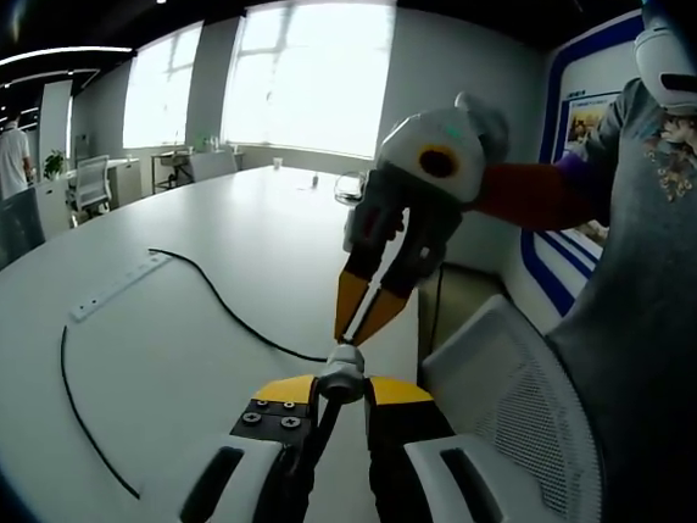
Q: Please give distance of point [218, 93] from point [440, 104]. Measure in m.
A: 2.63 metres.
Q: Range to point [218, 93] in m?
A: 2.46 metres.
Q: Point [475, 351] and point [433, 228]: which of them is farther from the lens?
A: Point [475, 351].
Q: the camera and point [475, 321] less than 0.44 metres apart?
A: Yes.
